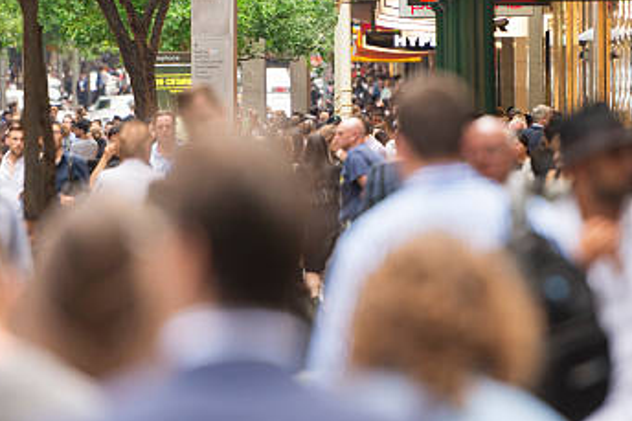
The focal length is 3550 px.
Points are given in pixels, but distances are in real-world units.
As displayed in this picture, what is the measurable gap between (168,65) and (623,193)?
6281 cm

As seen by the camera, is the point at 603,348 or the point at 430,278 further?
the point at 603,348

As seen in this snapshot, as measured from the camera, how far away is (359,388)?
21.0 feet

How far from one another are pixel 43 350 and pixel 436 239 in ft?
5.08

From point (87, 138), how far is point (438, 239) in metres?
51.8

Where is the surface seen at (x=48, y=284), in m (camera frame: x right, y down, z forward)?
(-0.57, 0.16, 7.60)

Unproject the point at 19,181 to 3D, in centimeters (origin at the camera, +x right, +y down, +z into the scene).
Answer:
(-233, -23, 2788)

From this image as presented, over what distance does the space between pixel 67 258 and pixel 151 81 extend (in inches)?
1649

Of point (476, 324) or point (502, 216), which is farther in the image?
point (502, 216)

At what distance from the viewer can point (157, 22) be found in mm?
49598

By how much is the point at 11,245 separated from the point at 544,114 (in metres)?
26.8

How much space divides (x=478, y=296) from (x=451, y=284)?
0.25 ft

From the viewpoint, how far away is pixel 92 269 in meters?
7.48

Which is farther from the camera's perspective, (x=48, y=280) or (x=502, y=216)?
(x=502, y=216)

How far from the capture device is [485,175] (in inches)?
546

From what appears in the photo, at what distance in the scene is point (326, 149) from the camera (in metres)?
30.3

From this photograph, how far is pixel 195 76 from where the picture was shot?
34.7m

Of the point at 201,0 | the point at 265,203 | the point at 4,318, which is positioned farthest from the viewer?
the point at 201,0

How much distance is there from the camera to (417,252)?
649 centimetres

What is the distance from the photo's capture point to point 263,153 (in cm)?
589

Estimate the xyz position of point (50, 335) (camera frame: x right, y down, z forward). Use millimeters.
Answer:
(-574, 270, 7692)

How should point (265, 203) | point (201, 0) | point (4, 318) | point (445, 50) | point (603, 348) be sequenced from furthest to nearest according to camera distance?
point (445, 50), point (201, 0), point (603, 348), point (4, 318), point (265, 203)

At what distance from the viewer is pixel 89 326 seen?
758 centimetres
